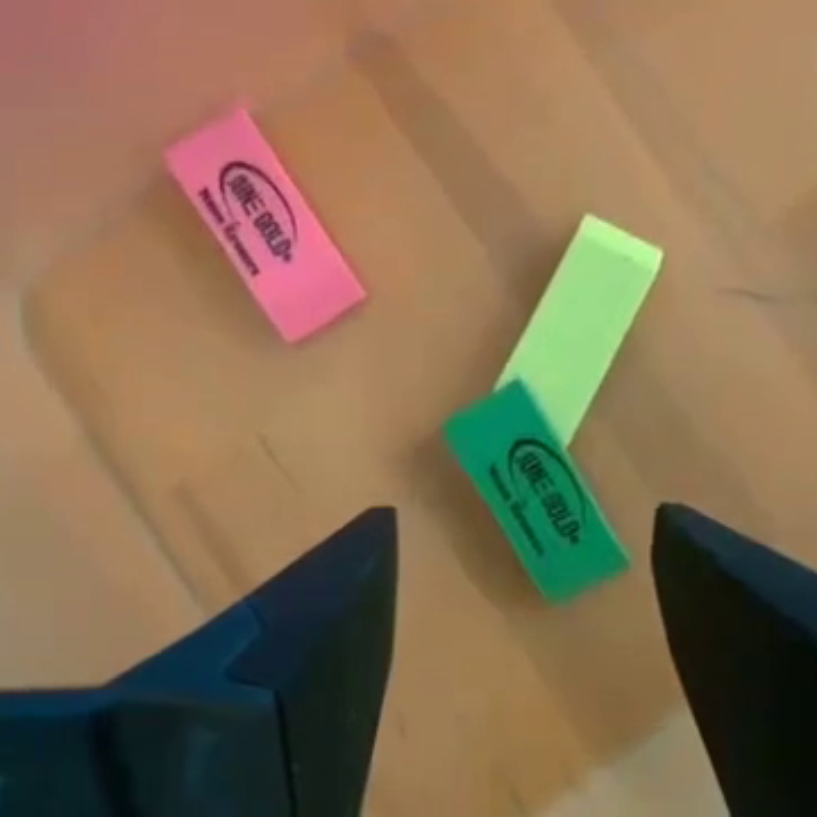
Would a block dropped immediately to the image-right of the pink eraser near <266, 221> crowd the space between the pink eraser near <266, 221> and the green eraser near <536, 491>? Answer: Yes.
Which direction should a lid resting on the pink eraser near <266, 221> be shifted in the image to cover the yellow-green eraser near <584, 318> instead, left or right? Answer: Right.
If this photo were cut into a left photo and a right photo, which one, right or left, would the green eraser near <536, 491> mostly be missing from? Answer: Left.
